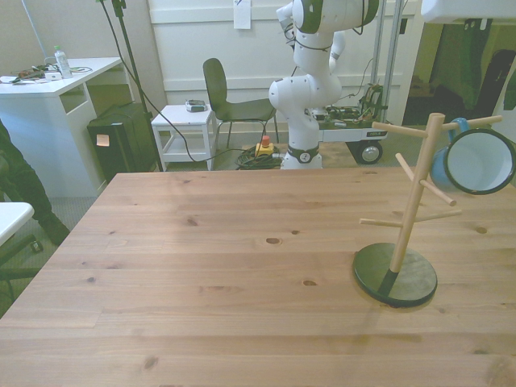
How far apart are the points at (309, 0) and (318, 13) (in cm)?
3.6
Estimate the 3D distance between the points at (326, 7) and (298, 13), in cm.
6.6
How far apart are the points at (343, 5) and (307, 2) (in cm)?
8.9
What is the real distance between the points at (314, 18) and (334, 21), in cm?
5.5
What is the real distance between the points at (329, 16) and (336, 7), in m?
0.024
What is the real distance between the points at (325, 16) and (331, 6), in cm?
2.5
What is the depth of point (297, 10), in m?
0.748
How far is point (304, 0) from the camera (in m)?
0.725
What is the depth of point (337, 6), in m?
0.734
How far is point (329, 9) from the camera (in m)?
0.733
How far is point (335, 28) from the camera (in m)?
0.784
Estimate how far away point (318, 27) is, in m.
0.769
